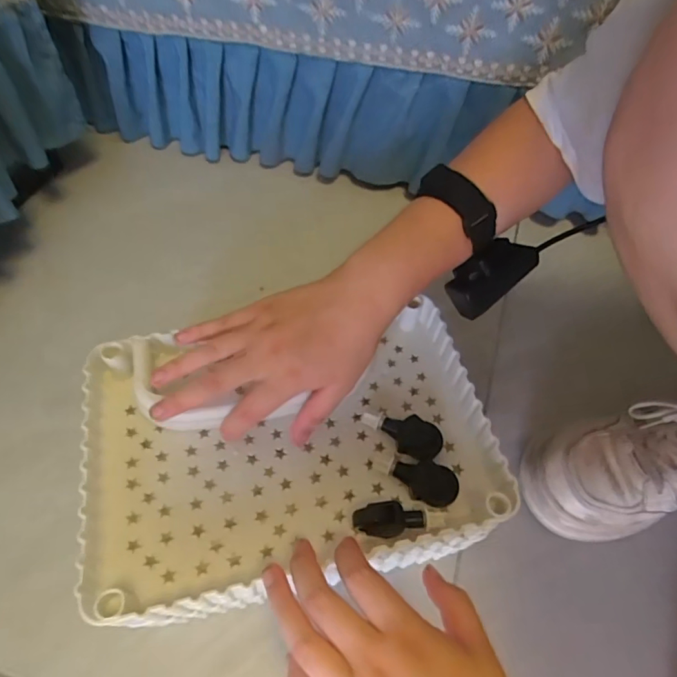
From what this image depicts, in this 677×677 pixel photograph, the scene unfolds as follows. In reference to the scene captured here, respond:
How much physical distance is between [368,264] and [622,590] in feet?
1.204

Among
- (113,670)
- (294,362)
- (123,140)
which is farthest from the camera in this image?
(123,140)

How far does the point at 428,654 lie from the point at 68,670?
0.290 metres

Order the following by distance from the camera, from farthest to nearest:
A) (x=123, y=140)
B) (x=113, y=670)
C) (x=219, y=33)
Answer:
1. (x=123, y=140)
2. (x=219, y=33)
3. (x=113, y=670)

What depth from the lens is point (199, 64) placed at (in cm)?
61.4

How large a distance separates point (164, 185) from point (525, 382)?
20.94 inches

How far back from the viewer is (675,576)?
0.435m

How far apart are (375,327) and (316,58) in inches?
15.42

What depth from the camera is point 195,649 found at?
0.380 metres

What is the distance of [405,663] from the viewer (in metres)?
0.244

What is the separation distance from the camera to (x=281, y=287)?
59.7 centimetres

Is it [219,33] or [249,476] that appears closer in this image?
[249,476]

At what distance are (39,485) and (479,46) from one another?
0.620m

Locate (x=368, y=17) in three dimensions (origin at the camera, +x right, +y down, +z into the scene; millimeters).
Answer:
(32, -340, 515)

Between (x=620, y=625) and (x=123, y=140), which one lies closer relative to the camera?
(x=620, y=625)

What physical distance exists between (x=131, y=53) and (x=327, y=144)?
27.3cm

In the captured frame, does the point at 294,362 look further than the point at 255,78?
No

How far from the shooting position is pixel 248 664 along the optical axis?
376mm

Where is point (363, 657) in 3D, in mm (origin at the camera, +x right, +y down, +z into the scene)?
(13, 164, 250)

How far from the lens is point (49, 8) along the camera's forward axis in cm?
58.6

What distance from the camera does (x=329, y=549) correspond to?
0.332 metres

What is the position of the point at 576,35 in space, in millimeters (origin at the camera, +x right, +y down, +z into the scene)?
(239, -305, 487)

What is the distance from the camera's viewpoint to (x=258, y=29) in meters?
0.555
